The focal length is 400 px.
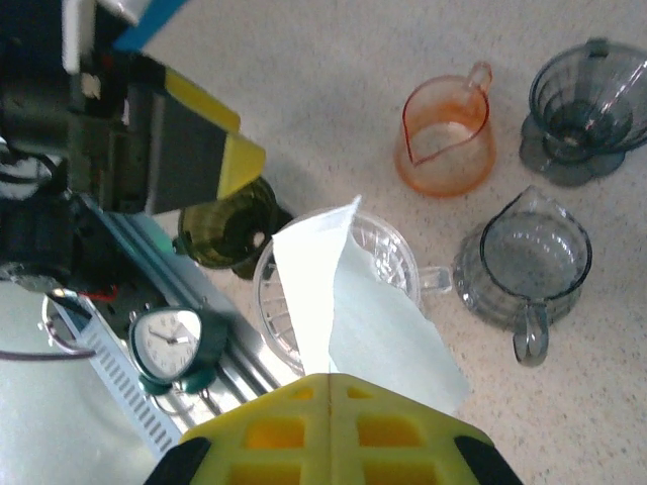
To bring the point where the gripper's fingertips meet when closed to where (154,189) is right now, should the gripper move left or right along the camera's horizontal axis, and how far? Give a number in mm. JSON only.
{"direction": "left", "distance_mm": 85}

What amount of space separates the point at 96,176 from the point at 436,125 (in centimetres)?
35.6

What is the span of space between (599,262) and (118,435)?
1.747 feet

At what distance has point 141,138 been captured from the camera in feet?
0.607

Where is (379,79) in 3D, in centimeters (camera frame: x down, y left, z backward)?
(-20.3, -6.6, -47.9)

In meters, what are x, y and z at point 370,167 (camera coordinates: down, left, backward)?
(-0.090, -0.052, -0.450)

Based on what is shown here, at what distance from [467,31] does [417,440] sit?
514 millimetres

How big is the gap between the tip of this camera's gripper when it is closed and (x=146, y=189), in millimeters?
152

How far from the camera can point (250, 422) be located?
0.069 metres

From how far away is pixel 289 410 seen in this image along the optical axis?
7.2 cm

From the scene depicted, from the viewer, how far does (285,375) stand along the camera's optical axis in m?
0.415

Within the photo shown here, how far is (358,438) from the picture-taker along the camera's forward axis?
6.4cm

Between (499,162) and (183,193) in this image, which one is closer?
(183,193)

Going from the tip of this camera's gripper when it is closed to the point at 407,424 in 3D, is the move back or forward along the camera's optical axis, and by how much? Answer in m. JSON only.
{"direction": "back", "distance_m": 0.023}

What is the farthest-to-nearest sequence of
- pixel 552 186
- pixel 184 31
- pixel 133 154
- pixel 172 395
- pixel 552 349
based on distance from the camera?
pixel 184 31 → pixel 172 395 → pixel 552 186 → pixel 552 349 → pixel 133 154

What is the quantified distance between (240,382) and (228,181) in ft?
0.927

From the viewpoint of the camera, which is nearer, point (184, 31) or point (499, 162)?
point (499, 162)

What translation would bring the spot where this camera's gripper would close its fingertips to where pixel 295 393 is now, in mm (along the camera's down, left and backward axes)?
(-5, 7, 14)

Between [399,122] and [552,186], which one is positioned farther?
[399,122]

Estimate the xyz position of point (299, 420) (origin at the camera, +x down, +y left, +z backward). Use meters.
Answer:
(0.031, 0.004, -0.070)

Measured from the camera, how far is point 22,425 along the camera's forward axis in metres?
0.480

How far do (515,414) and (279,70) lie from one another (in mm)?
480

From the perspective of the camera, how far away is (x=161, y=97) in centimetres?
17.7

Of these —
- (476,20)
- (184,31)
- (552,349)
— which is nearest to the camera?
(552,349)

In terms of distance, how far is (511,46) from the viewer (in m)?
0.445

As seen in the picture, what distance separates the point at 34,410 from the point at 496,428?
528mm

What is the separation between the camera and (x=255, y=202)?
0.430 m
